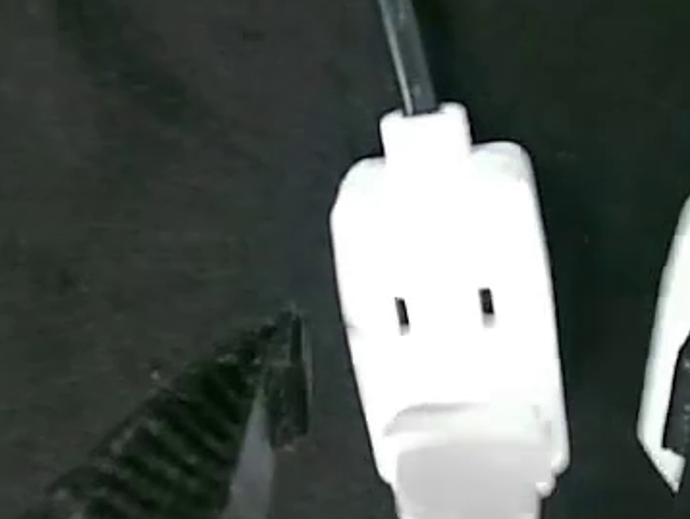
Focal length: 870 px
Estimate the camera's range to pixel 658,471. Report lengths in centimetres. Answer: 15.0 centimetres
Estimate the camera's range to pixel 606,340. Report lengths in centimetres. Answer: 13.9 centimetres
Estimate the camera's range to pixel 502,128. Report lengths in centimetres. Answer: 12.5 centimetres
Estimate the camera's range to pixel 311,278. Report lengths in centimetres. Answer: 13.8 centimetres
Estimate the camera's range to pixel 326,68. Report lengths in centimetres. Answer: 12.1 centimetres
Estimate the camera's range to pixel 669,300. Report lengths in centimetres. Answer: 13.1 centimetres
